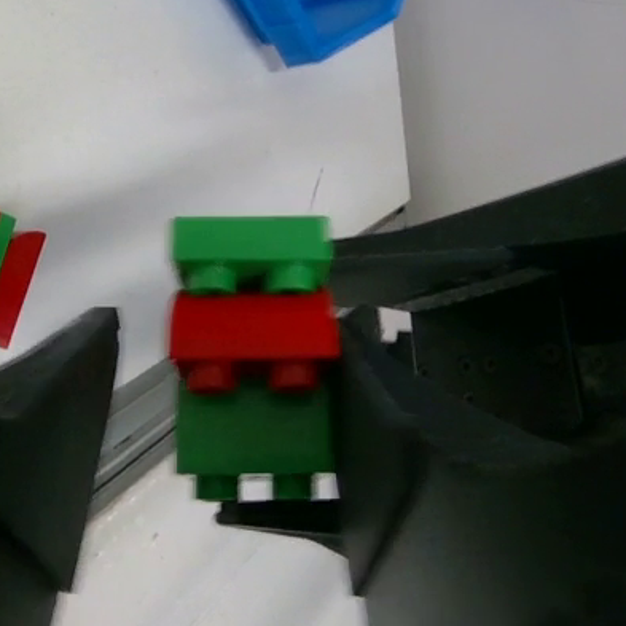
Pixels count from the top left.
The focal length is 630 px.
The green lego near <281, 254>: how wide (cm)? Just the number.
1.4
Please, the length of the green lego near <281, 254> (cm)? Just the number.
3.1
What's the distance from my viewpoint to the green lego near <281, 254> (cm)? Just the number.
12.2
Depth estimate for the blue bin near <313, 10>, please. Use cm. Just the number.
52.5
Distance of the green brick near <249, 429> from the lens (cm)? Just the number.
12.4
